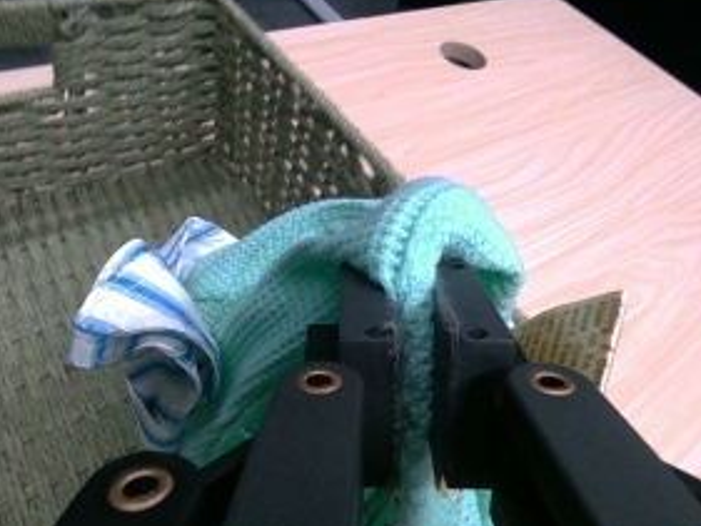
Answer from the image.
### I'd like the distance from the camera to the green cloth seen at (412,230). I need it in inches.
3.9 inches

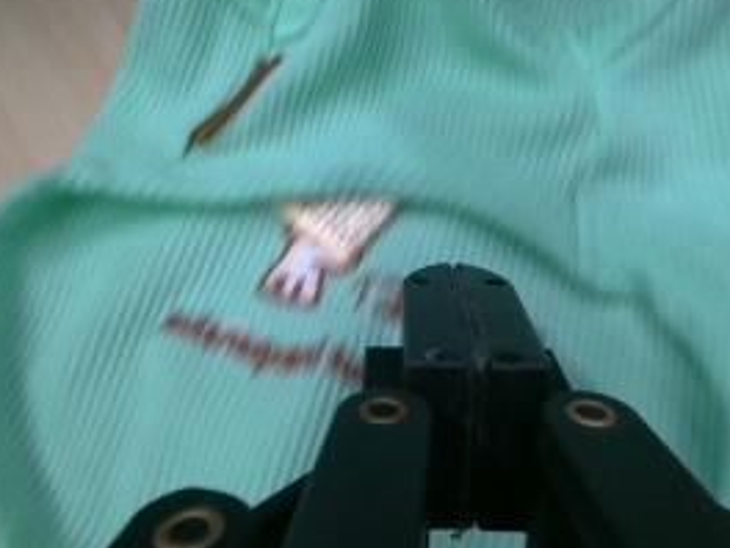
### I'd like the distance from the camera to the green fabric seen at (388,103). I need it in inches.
6.4 inches

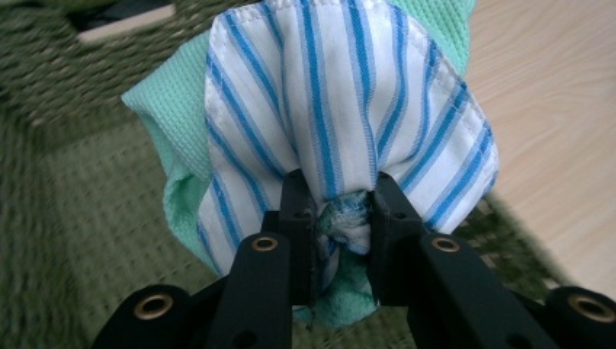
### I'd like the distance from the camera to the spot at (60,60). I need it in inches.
10.4 inches

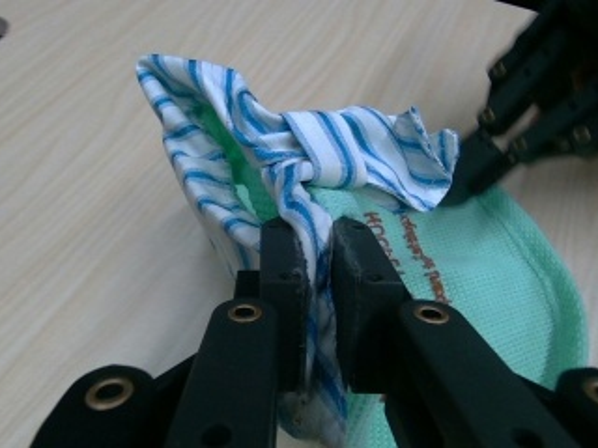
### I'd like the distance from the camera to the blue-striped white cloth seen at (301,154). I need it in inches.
3.9 inches

